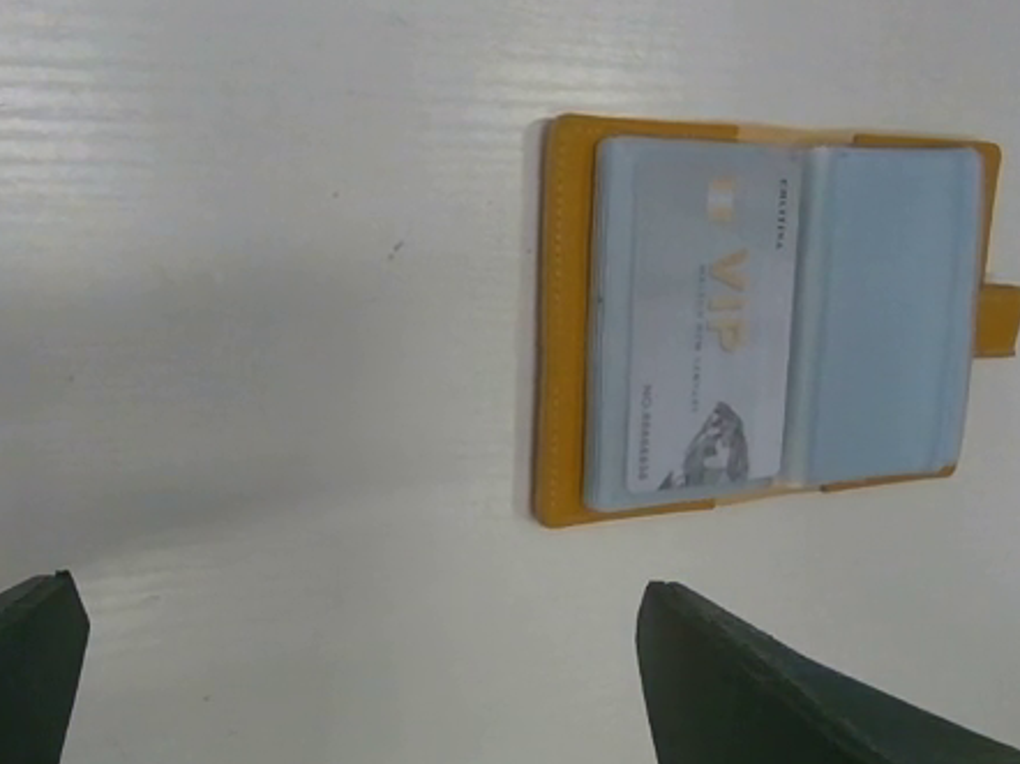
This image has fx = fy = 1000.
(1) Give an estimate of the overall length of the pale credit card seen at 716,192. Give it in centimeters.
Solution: 8.9
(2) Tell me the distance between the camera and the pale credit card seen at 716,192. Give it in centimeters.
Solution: 25.5
